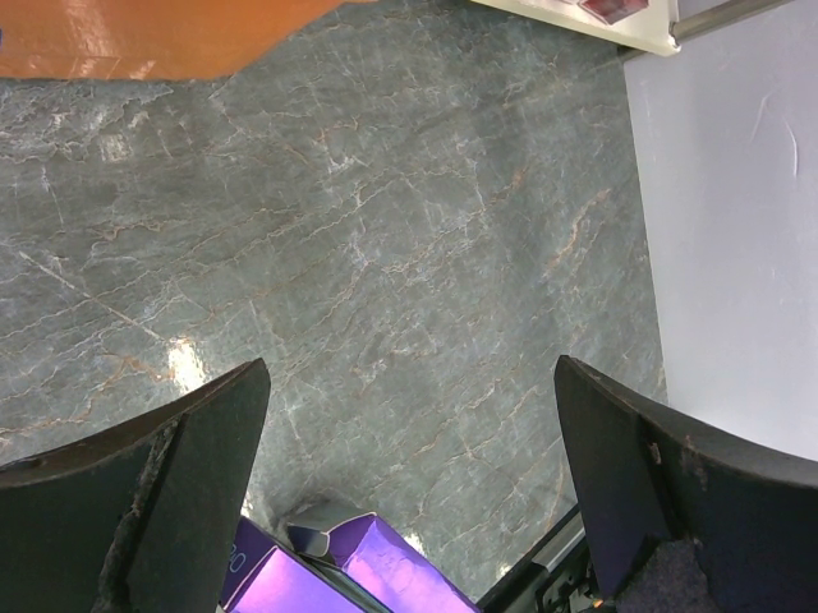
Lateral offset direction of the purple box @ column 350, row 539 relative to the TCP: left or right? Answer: left
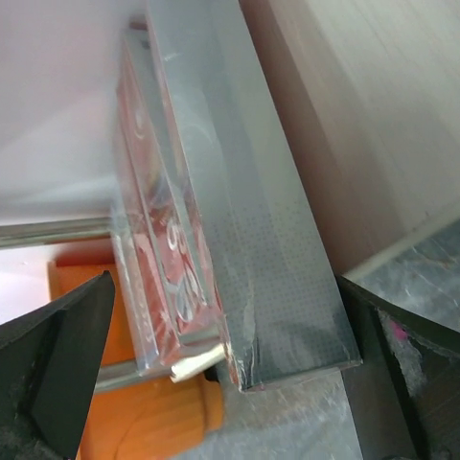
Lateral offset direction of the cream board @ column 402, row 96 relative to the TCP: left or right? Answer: right
